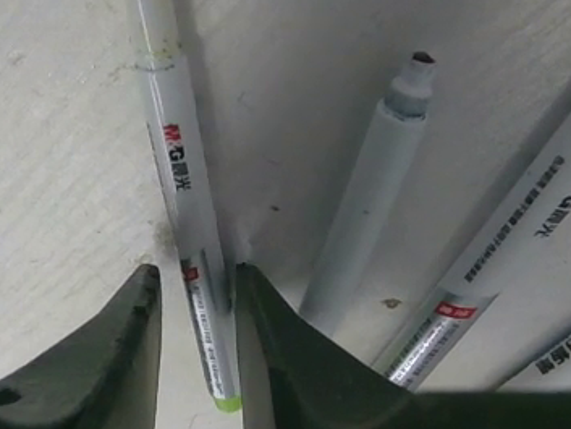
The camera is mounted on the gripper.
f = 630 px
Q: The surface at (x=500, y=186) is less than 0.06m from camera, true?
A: no
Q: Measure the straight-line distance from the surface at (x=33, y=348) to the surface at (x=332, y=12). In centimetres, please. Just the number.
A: 14.0
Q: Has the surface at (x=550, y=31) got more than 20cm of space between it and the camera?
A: no
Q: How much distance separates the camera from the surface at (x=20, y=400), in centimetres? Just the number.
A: 6.8
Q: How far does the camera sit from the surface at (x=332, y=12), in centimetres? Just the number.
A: 10.8
